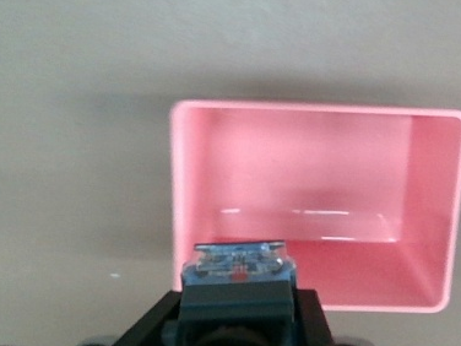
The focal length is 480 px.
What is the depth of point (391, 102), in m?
0.299
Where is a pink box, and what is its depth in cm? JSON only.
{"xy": [353, 184], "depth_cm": 31.0}
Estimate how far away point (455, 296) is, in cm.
32.9
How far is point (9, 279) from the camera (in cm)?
32.5
